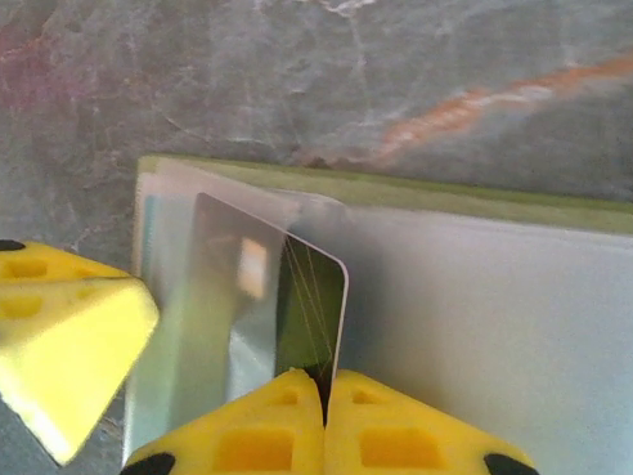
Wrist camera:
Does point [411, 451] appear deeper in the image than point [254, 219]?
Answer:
No
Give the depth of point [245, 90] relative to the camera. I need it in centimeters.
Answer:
About 12.1 centimeters
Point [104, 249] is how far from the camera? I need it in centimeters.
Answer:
About 16.3 centimeters
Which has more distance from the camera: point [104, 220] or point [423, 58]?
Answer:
Point [104, 220]
